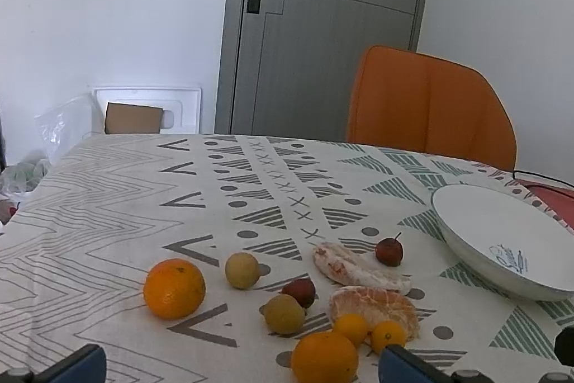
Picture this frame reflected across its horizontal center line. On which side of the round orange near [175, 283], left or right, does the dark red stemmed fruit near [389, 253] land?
Right.
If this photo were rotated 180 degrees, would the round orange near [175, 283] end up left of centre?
No.
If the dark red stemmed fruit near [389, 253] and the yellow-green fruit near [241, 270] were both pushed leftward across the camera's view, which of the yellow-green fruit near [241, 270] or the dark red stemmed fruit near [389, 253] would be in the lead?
The yellow-green fruit.
